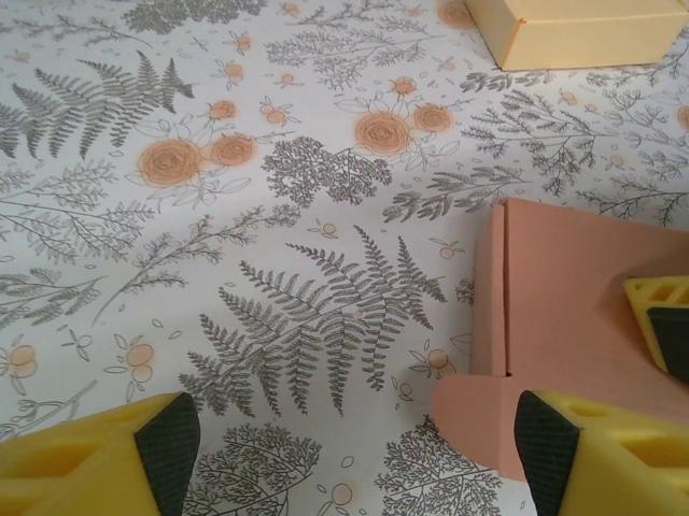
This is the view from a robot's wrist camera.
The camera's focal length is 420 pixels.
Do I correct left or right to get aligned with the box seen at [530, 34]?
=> Right.
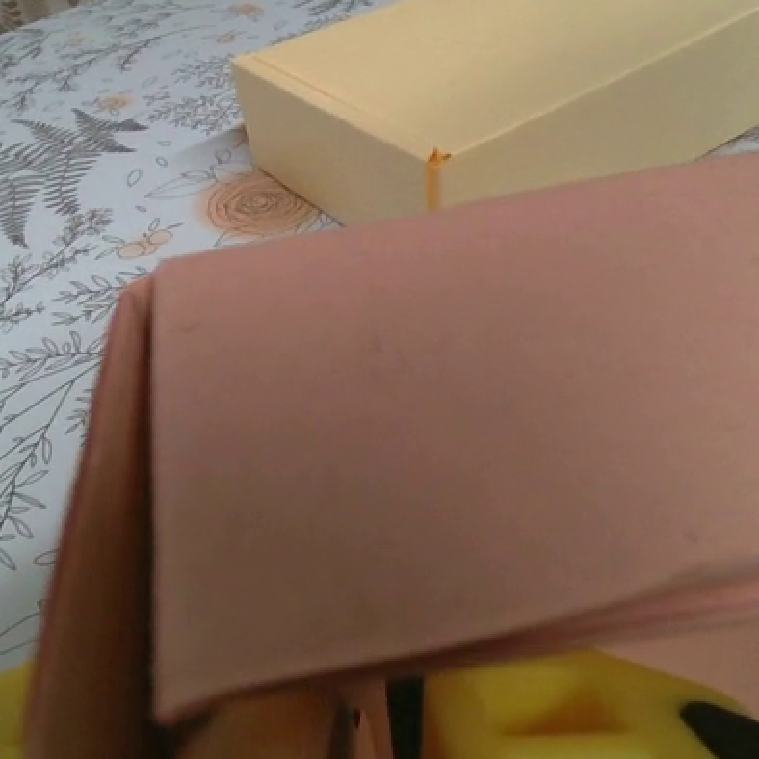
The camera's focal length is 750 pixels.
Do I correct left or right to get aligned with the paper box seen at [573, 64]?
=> Right.
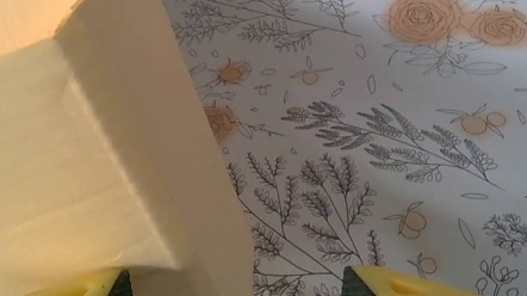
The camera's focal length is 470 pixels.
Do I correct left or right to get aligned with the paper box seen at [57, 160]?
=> Left.
